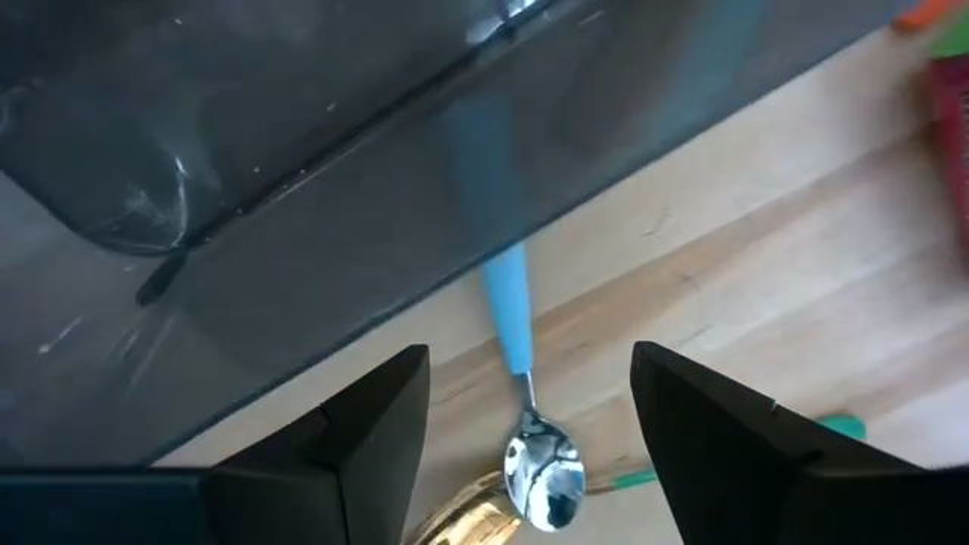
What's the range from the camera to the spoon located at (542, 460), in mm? Approximately 173 millimetres.
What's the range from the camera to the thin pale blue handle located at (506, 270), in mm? Approximately 145 millimetres.
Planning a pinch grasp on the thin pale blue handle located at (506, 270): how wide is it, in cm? Approximately 1.2 centimetres.
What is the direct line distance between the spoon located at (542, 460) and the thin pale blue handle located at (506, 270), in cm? Approximately 7.4 centimetres.
